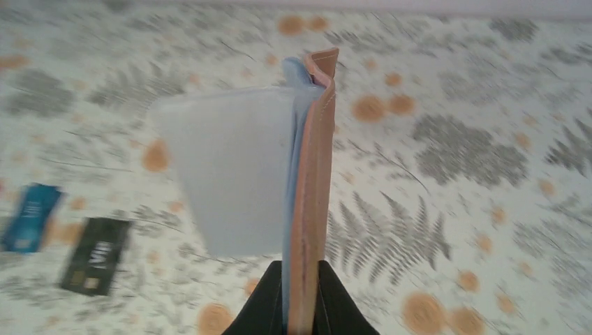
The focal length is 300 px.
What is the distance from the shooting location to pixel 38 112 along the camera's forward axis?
44.6 cm

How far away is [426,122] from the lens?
36.4cm

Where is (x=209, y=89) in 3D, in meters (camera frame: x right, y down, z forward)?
(-0.123, -0.113, 0.421)

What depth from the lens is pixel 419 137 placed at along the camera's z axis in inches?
14.11

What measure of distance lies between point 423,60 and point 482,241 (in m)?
0.237

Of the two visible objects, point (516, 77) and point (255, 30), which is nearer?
point (516, 77)

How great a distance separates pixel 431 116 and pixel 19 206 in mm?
545

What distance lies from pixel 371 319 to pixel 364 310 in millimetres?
10

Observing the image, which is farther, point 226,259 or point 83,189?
point 83,189

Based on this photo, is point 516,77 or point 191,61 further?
point 191,61

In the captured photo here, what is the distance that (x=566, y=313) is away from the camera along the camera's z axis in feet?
0.924

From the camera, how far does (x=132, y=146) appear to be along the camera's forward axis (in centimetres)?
40.5

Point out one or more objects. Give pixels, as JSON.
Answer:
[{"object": "card holder", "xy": [312, 181]}]

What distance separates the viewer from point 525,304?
0.945ft

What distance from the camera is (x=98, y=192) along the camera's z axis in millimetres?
388

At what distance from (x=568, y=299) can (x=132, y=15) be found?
2.250ft

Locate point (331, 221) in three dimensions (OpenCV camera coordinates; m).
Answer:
(0.038, 0.058, 0.338)

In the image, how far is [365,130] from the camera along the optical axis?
370mm
